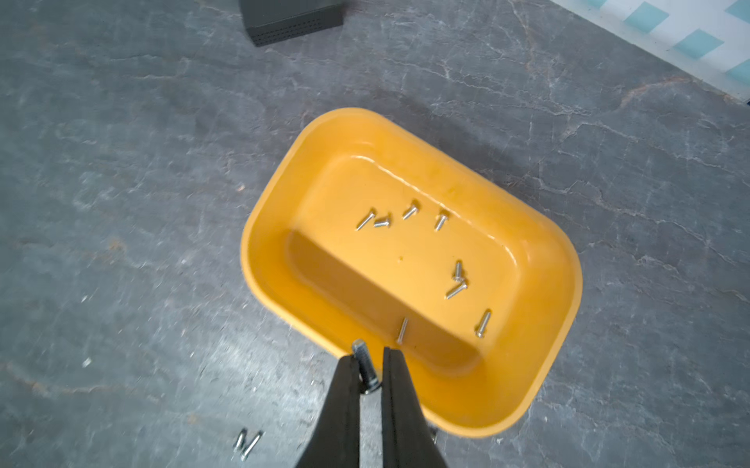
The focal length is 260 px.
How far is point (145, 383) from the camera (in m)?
0.26
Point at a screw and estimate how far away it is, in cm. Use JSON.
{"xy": [488, 312], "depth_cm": 25.3}
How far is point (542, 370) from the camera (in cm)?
19.0
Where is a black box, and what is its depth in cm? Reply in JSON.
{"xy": [274, 20], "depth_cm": 26.4}
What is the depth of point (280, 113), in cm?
28.1
